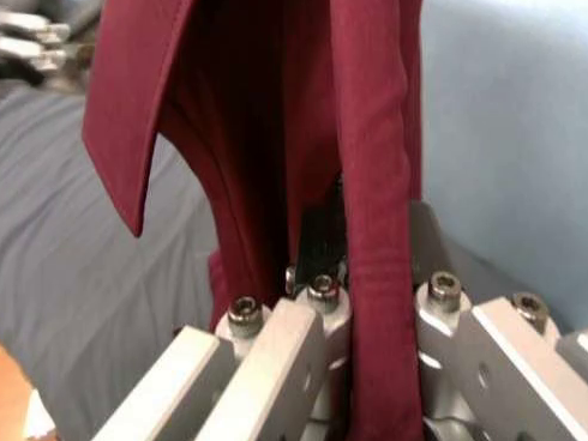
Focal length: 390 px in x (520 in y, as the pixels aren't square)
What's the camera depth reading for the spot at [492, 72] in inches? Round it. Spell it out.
twenty-one inches
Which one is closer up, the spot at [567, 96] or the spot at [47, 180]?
the spot at [567, 96]
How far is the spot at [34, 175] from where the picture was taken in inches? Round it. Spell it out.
thirty-four inches
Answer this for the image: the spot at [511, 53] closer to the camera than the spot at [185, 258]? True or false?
true
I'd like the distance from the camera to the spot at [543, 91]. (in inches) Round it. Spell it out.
twenty inches
